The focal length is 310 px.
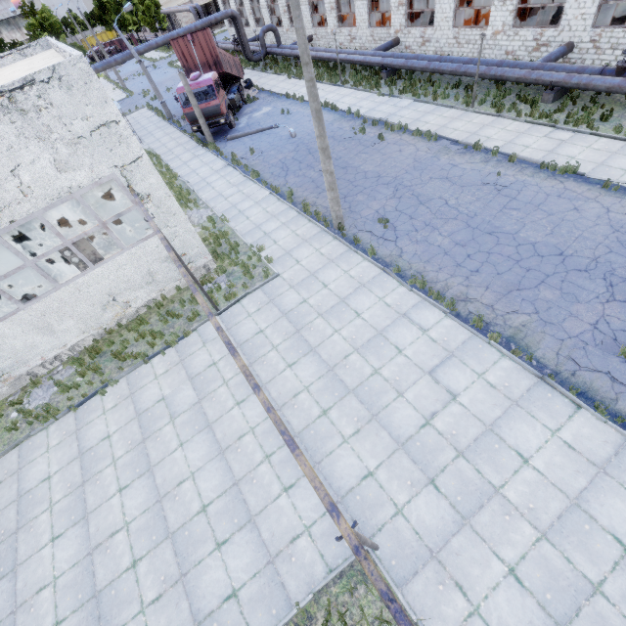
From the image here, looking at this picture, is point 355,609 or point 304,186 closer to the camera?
point 355,609

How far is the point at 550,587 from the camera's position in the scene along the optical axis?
597 centimetres

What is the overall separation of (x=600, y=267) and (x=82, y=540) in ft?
56.3

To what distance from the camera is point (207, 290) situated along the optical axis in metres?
13.3

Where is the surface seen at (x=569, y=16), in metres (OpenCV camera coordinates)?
(14.16, -16.38, 17.27)

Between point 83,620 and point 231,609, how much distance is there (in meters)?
3.70

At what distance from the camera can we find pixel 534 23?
21.0m

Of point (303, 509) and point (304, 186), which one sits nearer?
point (303, 509)

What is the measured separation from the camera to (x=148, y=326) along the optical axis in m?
13.1

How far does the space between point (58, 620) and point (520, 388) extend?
1274 cm

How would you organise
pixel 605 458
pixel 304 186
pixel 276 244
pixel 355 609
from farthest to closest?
pixel 304 186
pixel 276 244
pixel 605 458
pixel 355 609

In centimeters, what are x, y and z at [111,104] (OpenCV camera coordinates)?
(-603, -623, 934)

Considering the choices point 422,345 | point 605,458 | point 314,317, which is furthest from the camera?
point 314,317

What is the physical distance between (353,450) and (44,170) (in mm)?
12085

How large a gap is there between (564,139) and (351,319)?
13475mm

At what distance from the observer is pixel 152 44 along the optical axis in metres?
28.8

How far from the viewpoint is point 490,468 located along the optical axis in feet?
24.1

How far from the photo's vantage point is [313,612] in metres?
6.51

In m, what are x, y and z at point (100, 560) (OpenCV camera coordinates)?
(-5.46, 6.37, 8.04)

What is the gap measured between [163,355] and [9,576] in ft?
22.6

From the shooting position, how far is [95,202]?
2220 centimetres

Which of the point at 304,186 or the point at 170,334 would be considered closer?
the point at 170,334

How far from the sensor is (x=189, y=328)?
1248cm
